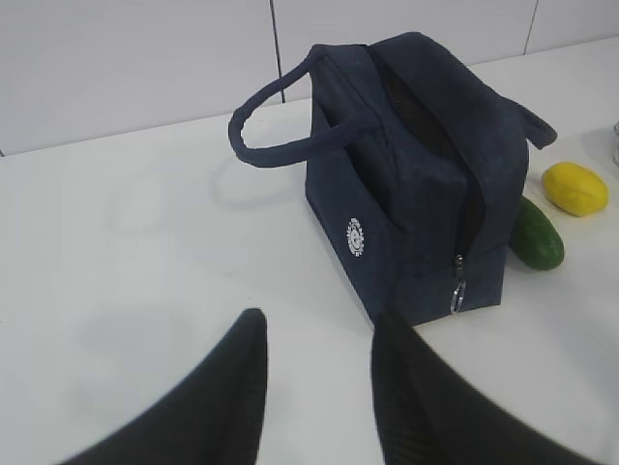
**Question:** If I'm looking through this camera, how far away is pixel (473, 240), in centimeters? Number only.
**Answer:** 36.3

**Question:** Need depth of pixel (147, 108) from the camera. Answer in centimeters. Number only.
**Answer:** 66.3

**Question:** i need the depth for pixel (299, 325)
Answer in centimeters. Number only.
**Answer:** 44.8

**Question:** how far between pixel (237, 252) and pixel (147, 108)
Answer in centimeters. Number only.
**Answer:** 28.1

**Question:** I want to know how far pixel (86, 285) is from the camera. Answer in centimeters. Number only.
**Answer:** 49.2

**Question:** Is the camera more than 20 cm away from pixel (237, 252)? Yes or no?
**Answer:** yes

